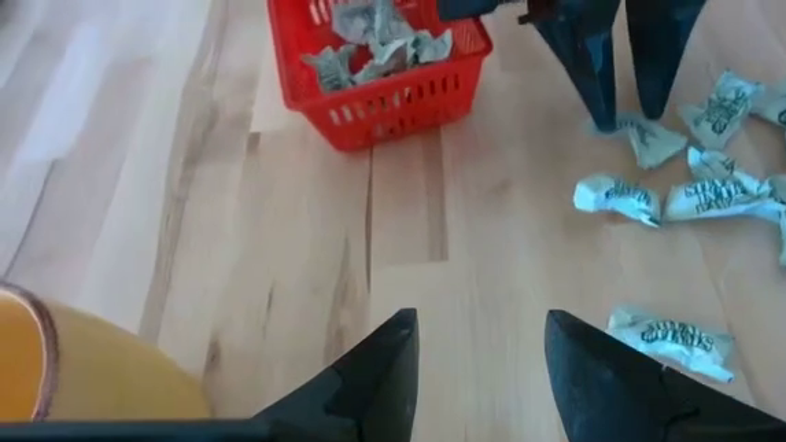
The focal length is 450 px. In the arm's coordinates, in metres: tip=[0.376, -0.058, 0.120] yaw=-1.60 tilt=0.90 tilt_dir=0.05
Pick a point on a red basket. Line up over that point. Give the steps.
Red basket: at (409, 102)
Going straight down, the gripper lands at: (487, 419)
Gap right in the image ~ -0.036 m
Gap up in the image ~ 0.161 m
Image right, in the arm's axes = (cos(yaw), sin(yaw)) = (cos(-1.60), sin(-1.60)) = (-0.029, -1.000)
Image up, in the arm's axes = (-sin(yaw), cos(yaw)) = (1.000, -0.029)
Move = gap right * image right + gap up * image up = -0.036 * (-0.029, -1.000) + 0.161 * (1.000, -0.029) = (0.162, 0.031) m
New position = tip + move = (0.376, -0.058) + (0.162, 0.031) = (0.538, -0.027) m
Length of the move = sqrt(0.162**2 + 0.031**2) = 0.165 m
Already lined up (within 0.02 m)? 0.165 >= 0.02, so no
